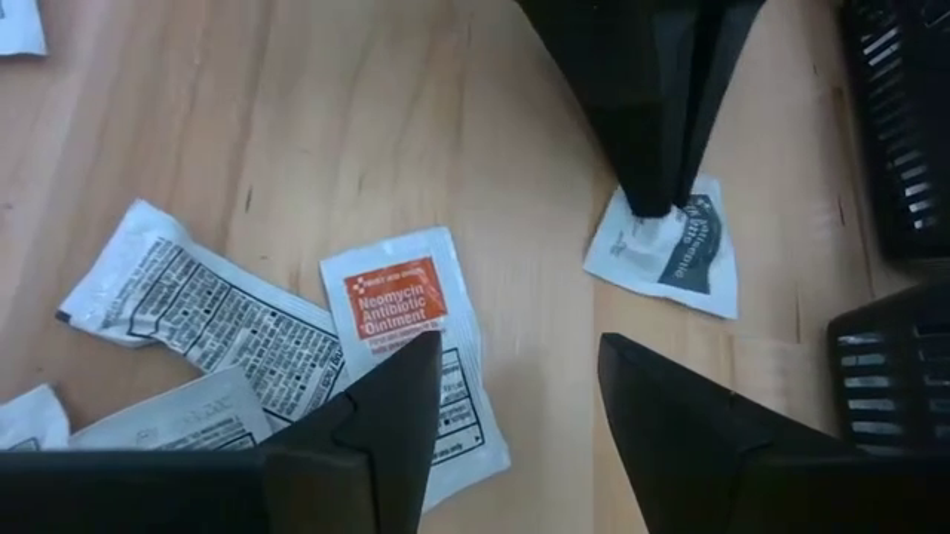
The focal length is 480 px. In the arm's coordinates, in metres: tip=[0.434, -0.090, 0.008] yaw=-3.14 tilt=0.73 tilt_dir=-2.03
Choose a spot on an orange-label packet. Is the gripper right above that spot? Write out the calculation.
Orange-label packet: pixel (397, 303)
Going straight down, the gripper lands at: (492, 356)
Gap right in the picture ≈ -0.026 m
Gap up in the picture ≈ 0.011 m
Picture right, in the arm's axes = (cos(yaw), sin(yaw)) = (cos(-3.14), sin(-3.14)) = (-1.000, -0.002)
Picture up, in the arm's axes = (-sin(yaw), cos(yaw)) = (0.002, -1.000)
Move = gap right × picture right + gap up × picture up = -0.026 × (-1.000, -0.002) + 0.011 × (0.002, -1.000) = (0.026, -0.011) m
Target = tip + move = (0.434, -0.090) + (0.026, -0.011) = (0.460, -0.101) m
Length of the move = √(0.026² + (-0.011)²) = 0.028 m
Lined up (within 0.02 m)? 0.028 ≥ 0.02, so no
